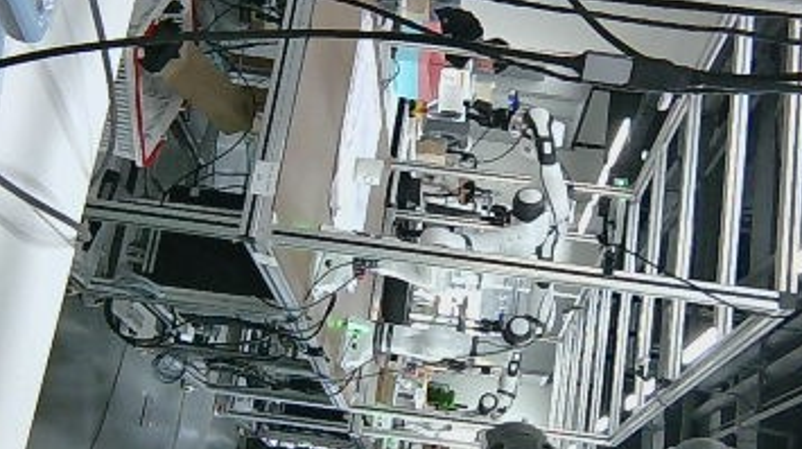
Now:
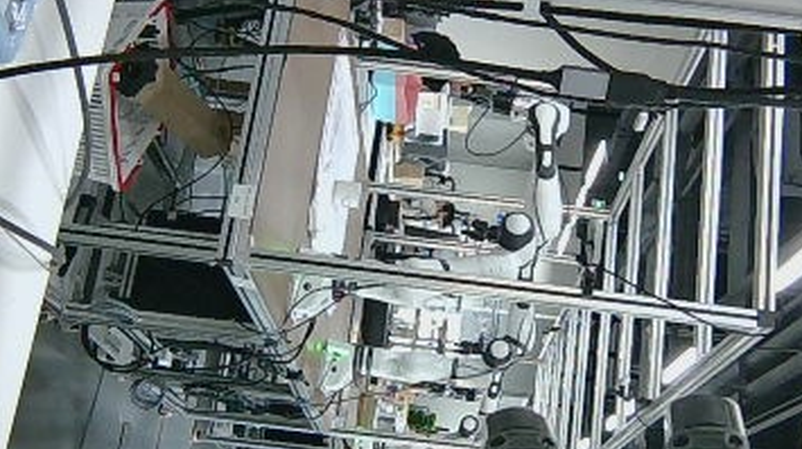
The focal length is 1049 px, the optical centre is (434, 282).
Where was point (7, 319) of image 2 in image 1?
[34, 294]
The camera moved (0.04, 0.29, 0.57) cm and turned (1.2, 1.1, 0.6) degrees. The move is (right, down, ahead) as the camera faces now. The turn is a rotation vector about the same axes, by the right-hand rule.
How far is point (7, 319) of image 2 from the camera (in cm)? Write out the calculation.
Same point in image 1: (34, 294)
Lens distortion: small
Without the rotation = (34, 294) rotated by (-1.2, -1.1, -0.6) degrees = (11, 320)
Shift in x = 11 - 7 = 4 px, too small to triangulate
Estimated depth ~ 111.3 cm
